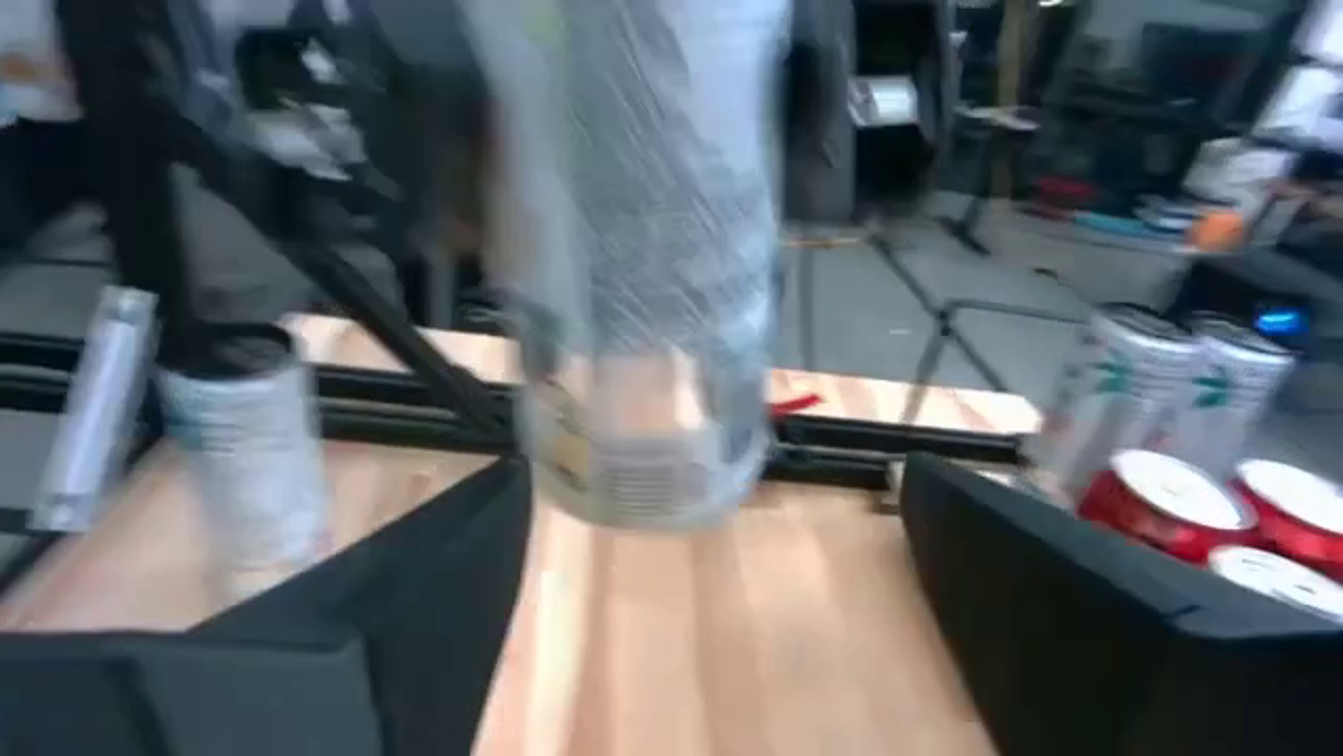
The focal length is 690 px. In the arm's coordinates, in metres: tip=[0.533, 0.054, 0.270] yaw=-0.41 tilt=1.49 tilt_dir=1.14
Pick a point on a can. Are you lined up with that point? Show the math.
Can: pixel (1155, 496)
Spot straight below the gripper: below the picture
Error right in the picture ~ 0.224 m
Error up in the picture ~ 0.160 m
Picture right, in the arm's axes = (cos(yaw), sin(yaw)) = (cos(-0.41), sin(-0.41)) = (0.917, -0.399)
Picture up, in the arm's axes = (-sin(yaw), cos(yaw)) = (0.399, 0.917)
Move = error right * picture right + error up * picture up = 0.224 * (0.917, -0.399) + 0.160 * (0.399, 0.917) = (0.269, 0.057) m
Goal = tip + move = (0.533, 0.054) + (0.269, 0.057) = (0.802, 0.111) m
Length of the move = sqrt(0.269**2 + 0.057**2) = 0.275 m
Lined up (within 0.02 m)? 0.275 >= 0.02, so no
